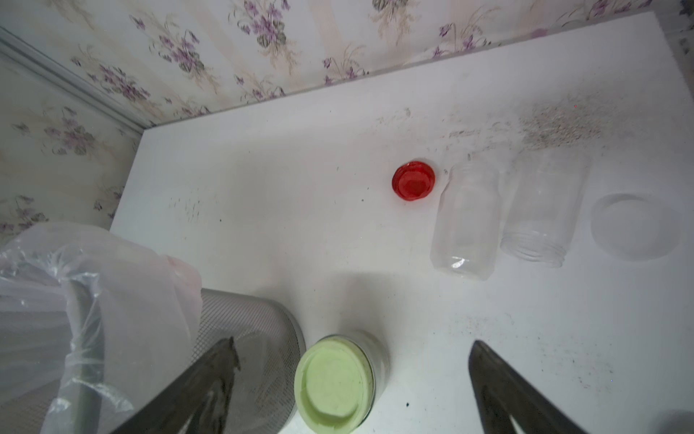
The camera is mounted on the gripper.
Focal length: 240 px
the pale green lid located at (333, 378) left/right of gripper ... left
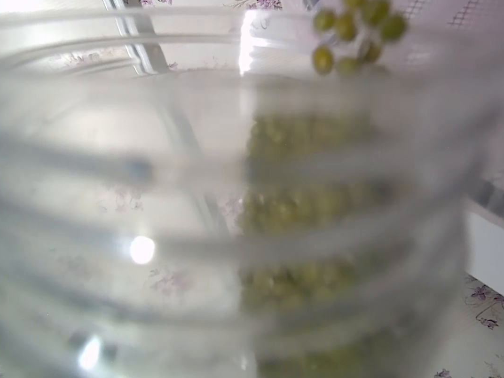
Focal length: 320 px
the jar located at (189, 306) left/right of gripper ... left
